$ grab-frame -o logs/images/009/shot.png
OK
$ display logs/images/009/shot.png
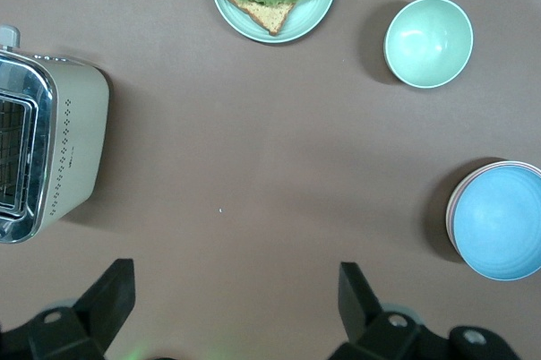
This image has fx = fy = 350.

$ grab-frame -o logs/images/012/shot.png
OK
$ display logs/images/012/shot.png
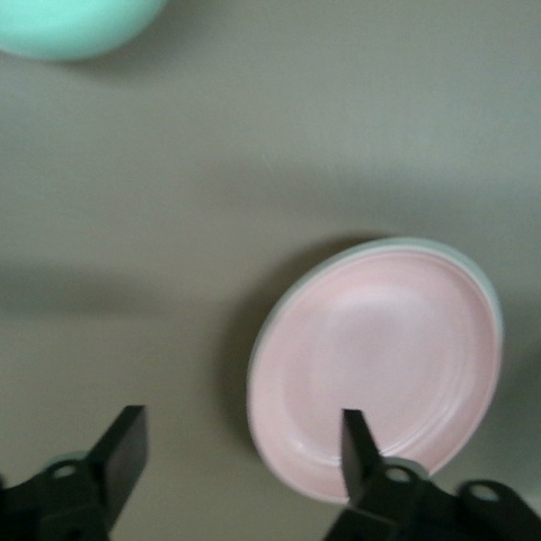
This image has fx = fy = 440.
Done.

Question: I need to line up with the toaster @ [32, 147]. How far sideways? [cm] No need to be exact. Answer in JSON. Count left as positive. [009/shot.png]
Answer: {"left_cm": 28}

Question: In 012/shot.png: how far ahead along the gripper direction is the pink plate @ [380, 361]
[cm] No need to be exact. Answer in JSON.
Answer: {"value_cm": 15}

